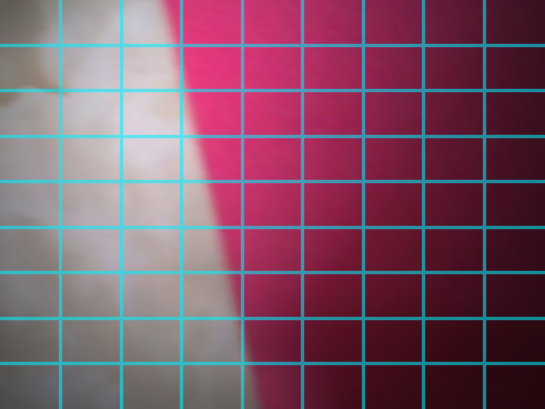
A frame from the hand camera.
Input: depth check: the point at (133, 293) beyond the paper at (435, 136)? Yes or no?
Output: yes
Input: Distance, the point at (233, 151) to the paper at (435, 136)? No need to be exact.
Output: roughly 3cm
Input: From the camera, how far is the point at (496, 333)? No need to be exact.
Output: roughly 8cm
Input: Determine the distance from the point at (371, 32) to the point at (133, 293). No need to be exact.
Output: roughly 8cm
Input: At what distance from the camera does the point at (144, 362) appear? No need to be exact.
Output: roughly 14cm
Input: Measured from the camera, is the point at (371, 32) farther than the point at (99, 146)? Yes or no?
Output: no
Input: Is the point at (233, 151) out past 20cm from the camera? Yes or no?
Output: no
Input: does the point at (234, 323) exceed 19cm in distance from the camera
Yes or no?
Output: no
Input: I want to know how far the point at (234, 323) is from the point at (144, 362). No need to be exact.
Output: roughly 3cm
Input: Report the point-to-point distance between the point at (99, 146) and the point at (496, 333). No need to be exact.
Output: roughly 8cm
